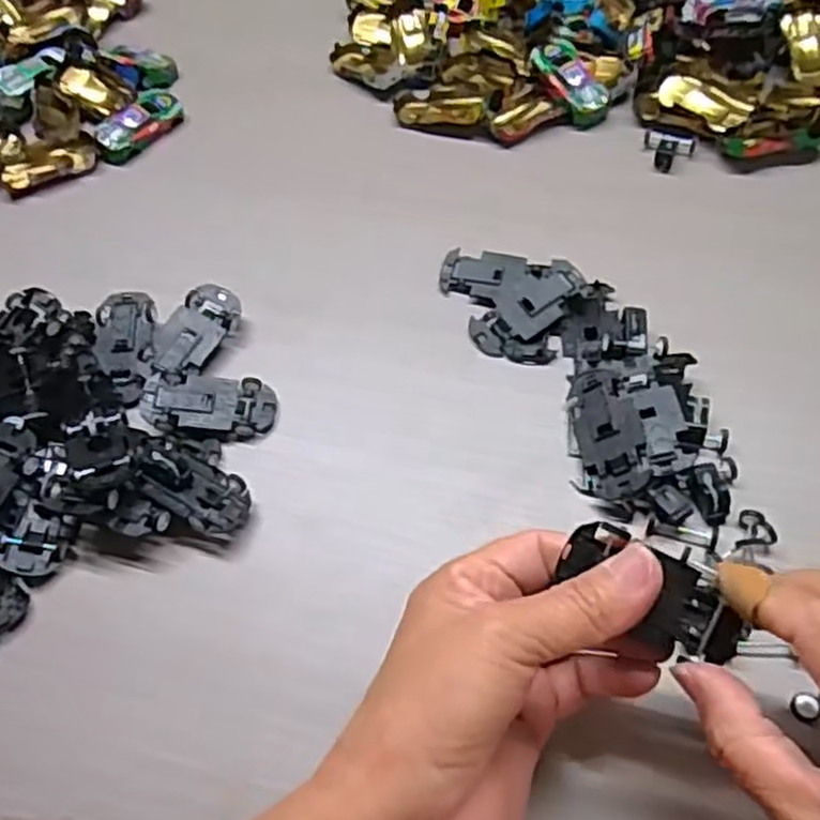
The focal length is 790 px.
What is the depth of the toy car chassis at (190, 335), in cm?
42.1
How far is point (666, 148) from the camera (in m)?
0.480
